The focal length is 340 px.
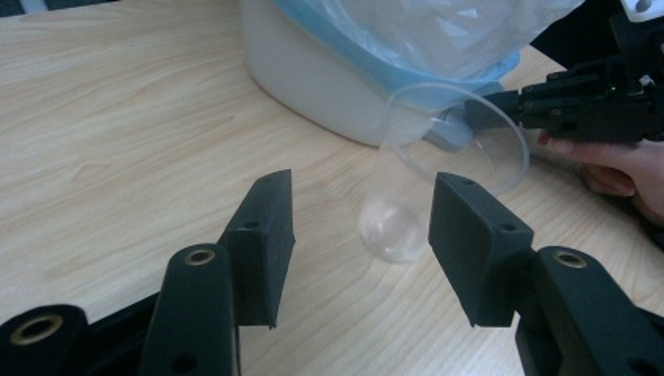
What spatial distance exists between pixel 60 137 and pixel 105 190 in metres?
0.057

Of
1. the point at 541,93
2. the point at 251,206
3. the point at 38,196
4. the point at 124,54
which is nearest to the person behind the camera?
the point at 251,206

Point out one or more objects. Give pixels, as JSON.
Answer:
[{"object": "clear plastic cup", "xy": [396, 226]}]

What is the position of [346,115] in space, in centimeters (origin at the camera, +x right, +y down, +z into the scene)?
(1.2, -5.3, 25.1)

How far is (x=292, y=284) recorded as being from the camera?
0.196 meters

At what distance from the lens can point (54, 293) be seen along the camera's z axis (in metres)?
0.171

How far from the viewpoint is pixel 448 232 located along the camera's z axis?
0.310 feet

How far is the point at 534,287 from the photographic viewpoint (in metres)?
0.069

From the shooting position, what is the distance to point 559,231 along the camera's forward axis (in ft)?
0.846

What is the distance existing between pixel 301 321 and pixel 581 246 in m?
0.217

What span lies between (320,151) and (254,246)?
0.190 meters

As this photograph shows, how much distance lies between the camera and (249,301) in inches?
3.05

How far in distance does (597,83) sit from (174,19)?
361 millimetres

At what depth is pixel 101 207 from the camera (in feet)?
0.661

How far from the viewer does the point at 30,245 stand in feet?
0.599

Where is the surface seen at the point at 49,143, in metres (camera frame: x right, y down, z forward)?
(-0.185, -0.029, 0.221)

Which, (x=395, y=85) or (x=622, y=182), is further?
(x=622, y=182)

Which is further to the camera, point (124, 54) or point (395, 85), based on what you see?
point (124, 54)
